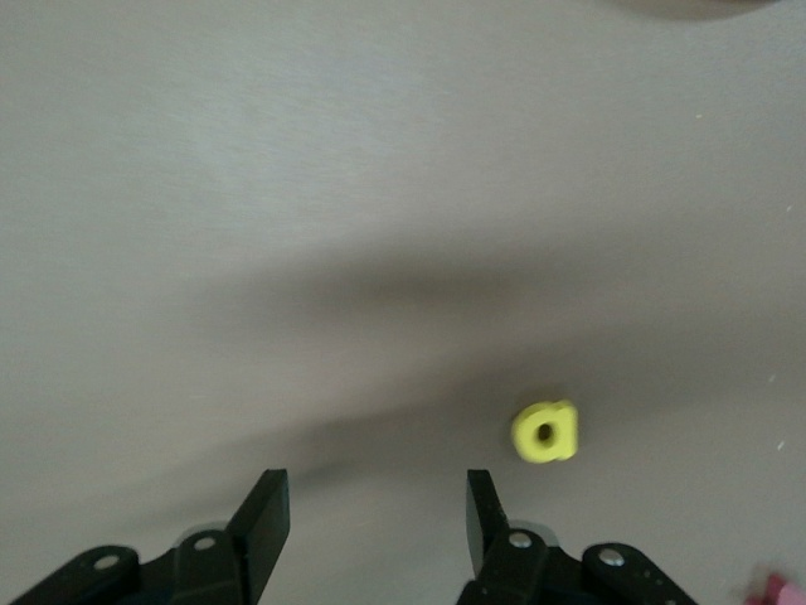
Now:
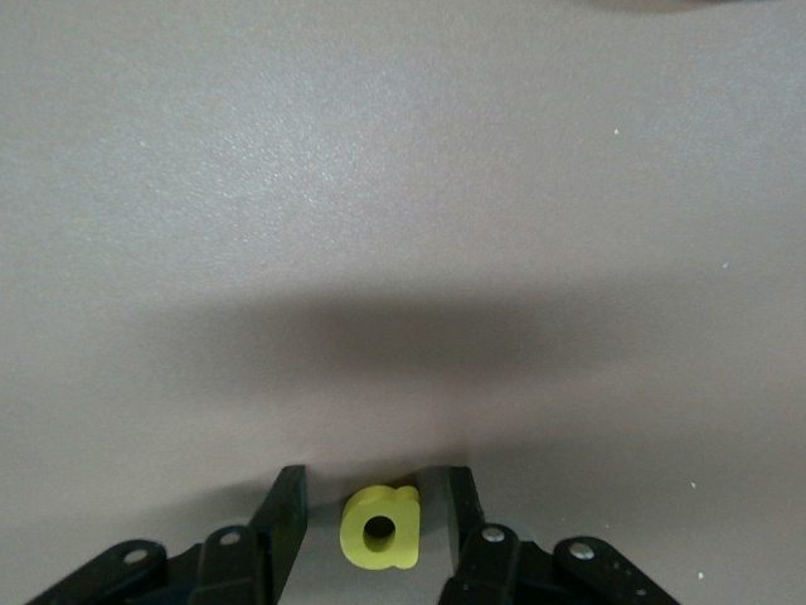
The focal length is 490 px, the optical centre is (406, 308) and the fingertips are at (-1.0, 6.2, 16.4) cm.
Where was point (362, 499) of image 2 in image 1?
[531, 413]
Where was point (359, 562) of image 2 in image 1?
[532, 458]
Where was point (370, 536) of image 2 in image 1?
[539, 438]
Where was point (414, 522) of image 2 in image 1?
[570, 425]
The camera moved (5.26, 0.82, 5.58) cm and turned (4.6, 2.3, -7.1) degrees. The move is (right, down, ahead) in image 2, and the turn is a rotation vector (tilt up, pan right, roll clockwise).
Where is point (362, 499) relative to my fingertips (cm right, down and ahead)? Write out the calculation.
Match in image 1: (531, 413)
Lens distortion: small
Without the rotation = (531, 413) rotated by (-4.6, -2.3, 7.1) degrees = (496, 467)
Shift in x = 496 − 362 = 134 px
Pixels from centre = 496 − 406 = 90 px
Depth = (focal length × move right − pixels from centre × move ahead) / shift = (490 × 5.26 − 90 × 5.58) / 134 = (2577.4 − 502.2) / 134 = 2075.2 / 134 = 15.5 cm
Right of the camera = (x − centre x) × depth / focal length = (362 − 406) × 15.5 / 490 = -1.4 cm
Down from the camera = (y − centre y) × depth / focal length = (499 − 308) × 15.5 / 490 = 6.0 cm
Offset = (right, down, depth) − fingertips = (-1.4, 6.0, 15.5) − (-1.0, 6.2, 16.4) = (-0.4, -0.2, -0.9) cm
Between the fingers? yes
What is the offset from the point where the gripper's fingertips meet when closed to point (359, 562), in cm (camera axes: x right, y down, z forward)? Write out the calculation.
Match in image 1: (532, 458)
Lens distortion: small
Without the rotation = (532, 458) rotated by (-4.6, -2.3, 7.1) degrees = (492, 514)
Shift in x = 492 − 359 = 133 px
Pixels from centre = 492 − 406 = 86 px
Depth = (focal length × move right − pixels from centre × move ahead) / shift = (490 × 5.26 − 86 × 5.58) / 133 = (2577.4 − 479.88) / 133 = 2097.52 / 133 = 15.8 cm
Right of the camera = (x − centre x) × depth / focal length = (359 − 406) × 15.8 / 490 = -1.5 cm
Down from the camera = (y − centre y) × depth / focal length = (562 − 308) × 15.8 / 490 = 8.2 cm
Offset = (right, down, depth) − fingertips = (-1.5, 8.2, 15.8) − (-1.0, 6.2, 16.4) = (-0.5, 2.0, -0.6) cm
Between the fingers? no
